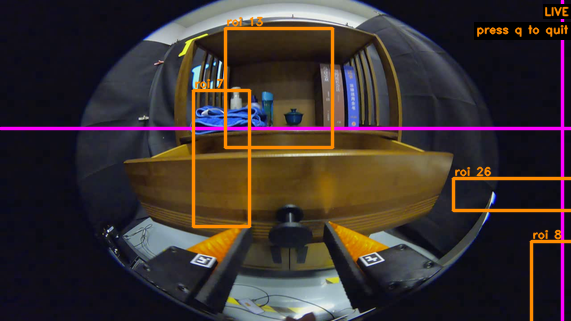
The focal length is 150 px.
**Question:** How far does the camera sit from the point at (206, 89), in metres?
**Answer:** 0.354 meters from the camera.

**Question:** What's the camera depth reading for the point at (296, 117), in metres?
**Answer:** Approximately 0.477 meters.

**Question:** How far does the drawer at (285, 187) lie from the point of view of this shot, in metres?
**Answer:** It's about 0.131 meters away.

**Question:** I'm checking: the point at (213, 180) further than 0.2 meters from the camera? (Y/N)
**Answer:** N

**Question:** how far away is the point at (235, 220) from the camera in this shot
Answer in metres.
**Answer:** 0.145 meters or so.

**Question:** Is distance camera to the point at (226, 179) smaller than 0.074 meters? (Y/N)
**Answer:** N

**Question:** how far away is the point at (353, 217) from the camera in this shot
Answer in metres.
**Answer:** It's about 0.148 meters away.

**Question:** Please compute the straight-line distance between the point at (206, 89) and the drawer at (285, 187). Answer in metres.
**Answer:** Around 0.464 meters.

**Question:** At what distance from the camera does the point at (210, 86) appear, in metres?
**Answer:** It's roughly 0.389 meters from the lens.

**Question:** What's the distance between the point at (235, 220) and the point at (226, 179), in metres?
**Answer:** Around 0.057 meters, point to point.

